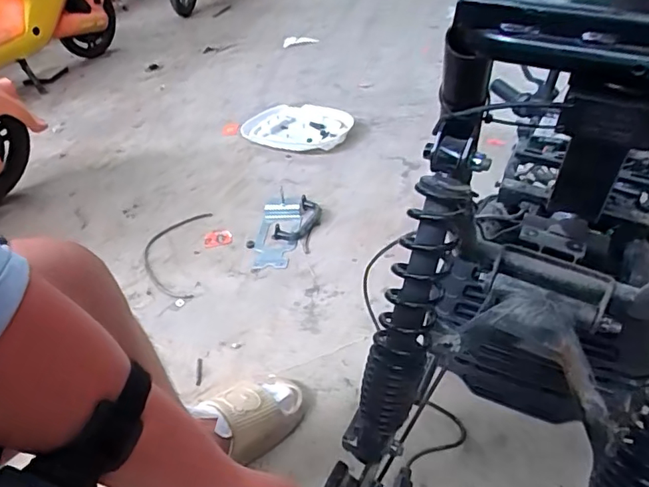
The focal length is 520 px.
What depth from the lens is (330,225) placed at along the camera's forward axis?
1268mm

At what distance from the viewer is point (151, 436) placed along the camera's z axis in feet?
1.15

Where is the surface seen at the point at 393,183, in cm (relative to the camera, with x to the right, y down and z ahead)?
(18.1, -16.0, 138.5)

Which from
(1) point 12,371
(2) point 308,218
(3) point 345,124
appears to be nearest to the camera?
(1) point 12,371

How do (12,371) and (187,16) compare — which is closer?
(12,371)

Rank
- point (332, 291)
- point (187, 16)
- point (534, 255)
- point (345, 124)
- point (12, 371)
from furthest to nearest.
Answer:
point (187, 16), point (345, 124), point (332, 291), point (534, 255), point (12, 371)

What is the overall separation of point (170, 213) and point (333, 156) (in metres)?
0.50

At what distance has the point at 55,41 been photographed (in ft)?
7.51

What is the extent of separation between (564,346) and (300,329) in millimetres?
537

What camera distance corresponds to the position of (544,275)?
2.016ft

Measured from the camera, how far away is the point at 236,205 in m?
1.36

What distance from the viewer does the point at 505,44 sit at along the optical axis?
0.32 meters

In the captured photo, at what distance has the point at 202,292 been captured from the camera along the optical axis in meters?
1.09

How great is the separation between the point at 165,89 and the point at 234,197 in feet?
2.84

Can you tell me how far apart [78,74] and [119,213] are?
43.55 inches

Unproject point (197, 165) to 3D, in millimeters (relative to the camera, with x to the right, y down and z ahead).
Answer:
(-381, -235, 1524)

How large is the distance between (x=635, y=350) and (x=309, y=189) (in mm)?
876

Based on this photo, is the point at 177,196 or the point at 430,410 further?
the point at 177,196

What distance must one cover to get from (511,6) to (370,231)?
92.4 cm

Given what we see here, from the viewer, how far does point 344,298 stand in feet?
3.48

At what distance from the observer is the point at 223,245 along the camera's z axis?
3.958ft

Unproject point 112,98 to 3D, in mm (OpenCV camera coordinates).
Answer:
(-838, -575, 1985)

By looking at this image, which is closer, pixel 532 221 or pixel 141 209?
pixel 532 221
